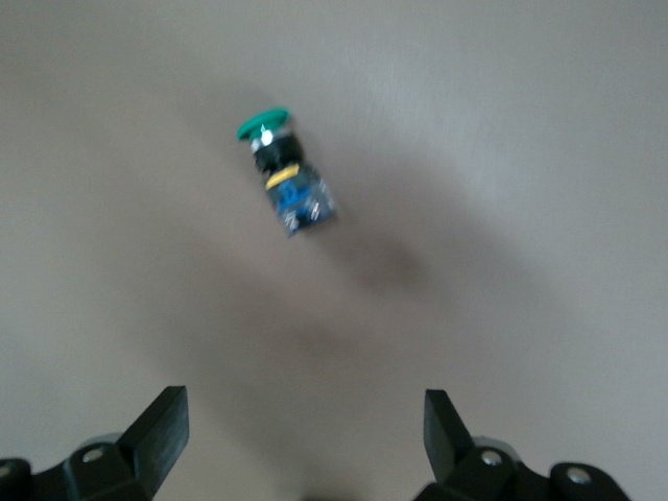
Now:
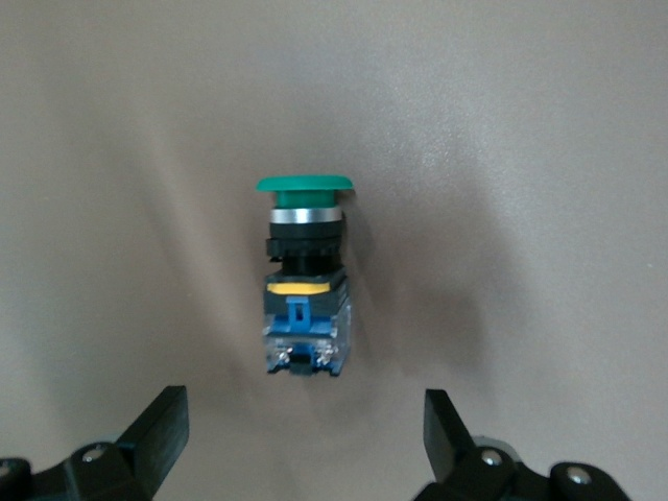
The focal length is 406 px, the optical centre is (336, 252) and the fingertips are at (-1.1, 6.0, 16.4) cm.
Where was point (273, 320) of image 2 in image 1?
[279, 204]
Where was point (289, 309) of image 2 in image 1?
[283, 193]
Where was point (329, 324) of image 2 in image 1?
[309, 190]
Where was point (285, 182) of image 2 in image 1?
[250, 123]
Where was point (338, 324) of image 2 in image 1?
[316, 193]
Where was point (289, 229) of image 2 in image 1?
[263, 150]
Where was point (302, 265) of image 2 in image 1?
[279, 165]
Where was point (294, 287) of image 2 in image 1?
[279, 177]
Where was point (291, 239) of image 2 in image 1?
[267, 155]
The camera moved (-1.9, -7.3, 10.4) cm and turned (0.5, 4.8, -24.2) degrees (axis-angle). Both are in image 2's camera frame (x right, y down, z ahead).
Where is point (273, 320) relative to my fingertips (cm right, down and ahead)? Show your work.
In image 1: (279, 204)
Lens distortion: small
Without the rotation = (279, 204) rotated by (-0.5, -4.8, 24.2) degrees = (269, 180)
Parallax in y = 180 - 320 = -140 px
Pixels from centre = 180 - 252 = -72 px
Depth = (focal length * move down - pixels from centre * move ahead) / parallax = (406 * (-7.3) - (-72) * 10.4) / (-140) = (-2963.8 - (-748.8)) / (-140) = -2215 / (-140) = 15.8 cm
Right of the camera = (x - centre x) * depth / focal length = (273 - 336) * 15.8 / 406 = -2.5 cm
Down from the camera = (y - centre y) * depth / focal length = (320 - 252) * 15.8 / 406 = 2.6 cm
From the fingertips = (right, down, depth) - fingertips = (-2.5, 2.6, 15.8) - (-1.1, 6.0, 16.4) = (-1.4, -3.4, -0.6) cm
Between the fingers? no
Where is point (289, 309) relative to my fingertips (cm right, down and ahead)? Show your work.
In image 1: (283, 193)
Lens distortion: small
Without the rotation = (283, 193) rotated by (-0.5, -4.8, 24.2) degrees = (278, 172)
Parallax in y = 172 - 309 = -137 px
Pixels from centre = 172 - 252 = -80 px
Depth = (focal length * move down - pixels from centre * move ahead) / parallax = (406 * (-7.3) - (-80) * 10.4) / (-137) = (-2963.8 - (-832)) / (-137) = -2131.8 / (-137) = 15.6 cm
Right of the camera = (x - centre x) * depth / focal length = (289 - 336) * 15.6 / 406 = -1.8 cm
Down from the camera = (y - centre y) * depth / focal length = (309 - 252) * 15.6 / 406 = 2.2 cm
From the fingertips = (right, down, depth) - fingertips = (-1.8, 2.2, 15.6) - (-1.1, 6.0, 16.4) = (-0.7, -3.8, -0.8) cm
Between the fingers? no
